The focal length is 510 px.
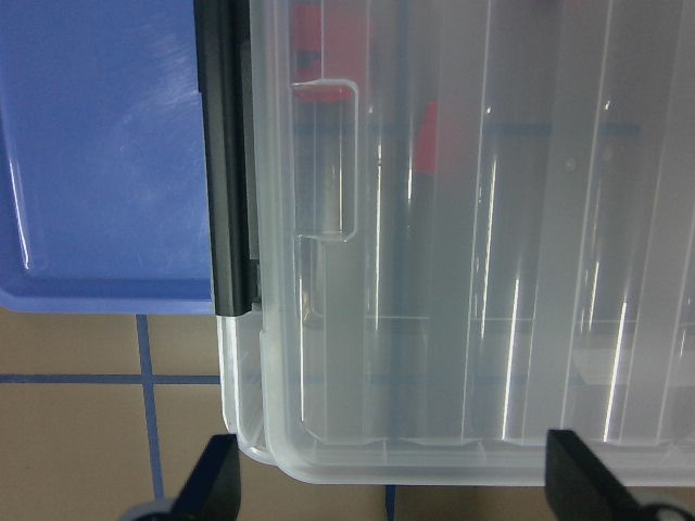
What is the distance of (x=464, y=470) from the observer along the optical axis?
0.308m

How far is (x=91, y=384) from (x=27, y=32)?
0.328m

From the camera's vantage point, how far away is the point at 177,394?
0.513 m

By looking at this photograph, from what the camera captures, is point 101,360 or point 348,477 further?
point 101,360

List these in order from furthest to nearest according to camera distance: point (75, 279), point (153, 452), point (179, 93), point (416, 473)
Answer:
point (153, 452)
point (75, 279)
point (179, 93)
point (416, 473)

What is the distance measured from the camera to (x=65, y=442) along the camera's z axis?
52.9 centimetres

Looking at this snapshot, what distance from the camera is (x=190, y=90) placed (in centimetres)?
43.1

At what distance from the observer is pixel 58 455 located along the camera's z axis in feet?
1.750

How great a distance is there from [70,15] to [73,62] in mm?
36

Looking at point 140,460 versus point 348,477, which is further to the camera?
point 140,460

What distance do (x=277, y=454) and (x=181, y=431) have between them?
0.250 meters

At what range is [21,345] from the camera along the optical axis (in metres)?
0.497

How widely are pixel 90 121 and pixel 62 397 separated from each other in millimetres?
280

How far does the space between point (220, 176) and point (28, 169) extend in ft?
0.959

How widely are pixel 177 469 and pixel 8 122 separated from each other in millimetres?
374

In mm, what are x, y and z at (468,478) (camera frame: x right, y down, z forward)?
(68, 132, 308)

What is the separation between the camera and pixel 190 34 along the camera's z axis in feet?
1.375

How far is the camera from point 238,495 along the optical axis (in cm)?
14.3

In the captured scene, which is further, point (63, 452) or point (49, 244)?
point (63, 452)

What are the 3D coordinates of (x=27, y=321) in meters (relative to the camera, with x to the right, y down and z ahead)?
(-0.318, 0.060, 0.489)

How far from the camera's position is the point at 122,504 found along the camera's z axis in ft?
1.808

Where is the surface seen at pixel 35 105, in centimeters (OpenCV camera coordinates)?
(-27.5, -13.3, 43.4)

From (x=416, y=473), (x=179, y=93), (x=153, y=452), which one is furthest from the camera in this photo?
(x=153, y=452)
